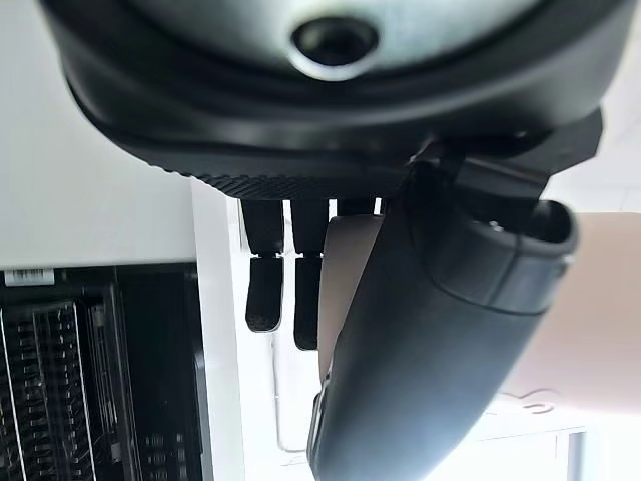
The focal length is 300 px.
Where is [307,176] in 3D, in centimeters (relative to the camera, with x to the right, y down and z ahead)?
(-0.7, -1.9, 7.6)

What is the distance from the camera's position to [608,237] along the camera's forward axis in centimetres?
8.2

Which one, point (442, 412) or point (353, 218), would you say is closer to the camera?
point (442, 412)

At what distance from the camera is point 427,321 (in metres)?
0.06

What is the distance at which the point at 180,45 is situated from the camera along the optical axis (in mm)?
45

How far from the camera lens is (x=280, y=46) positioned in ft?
0.15

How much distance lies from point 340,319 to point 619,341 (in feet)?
0.25

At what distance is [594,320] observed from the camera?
0.08 meters

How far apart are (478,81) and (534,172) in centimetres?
2.0

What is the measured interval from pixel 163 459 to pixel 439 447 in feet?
1.65

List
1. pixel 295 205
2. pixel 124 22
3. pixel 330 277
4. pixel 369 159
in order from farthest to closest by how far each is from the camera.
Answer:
pixel 295 205
pixel 330 277
pixel 369 159
pixel 124 22

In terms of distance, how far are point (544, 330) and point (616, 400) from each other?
28 millimetres

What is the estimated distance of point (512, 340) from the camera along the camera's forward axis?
63 millimetres

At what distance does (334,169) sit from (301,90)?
0.02 meters

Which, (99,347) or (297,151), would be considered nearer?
(297,151)

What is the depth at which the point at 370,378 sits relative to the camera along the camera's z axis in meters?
0.07

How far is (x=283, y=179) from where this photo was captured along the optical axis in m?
0.08

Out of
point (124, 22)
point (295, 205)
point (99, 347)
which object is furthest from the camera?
point (99, 347)

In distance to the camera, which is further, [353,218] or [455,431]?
[353,218]

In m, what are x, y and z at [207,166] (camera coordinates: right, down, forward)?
(-0.028, -0.019, 0.067)

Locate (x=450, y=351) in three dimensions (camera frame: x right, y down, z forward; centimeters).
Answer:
(2.5, 2.2, 6.6)

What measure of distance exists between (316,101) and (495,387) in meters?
0.07

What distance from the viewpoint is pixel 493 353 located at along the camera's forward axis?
65mm
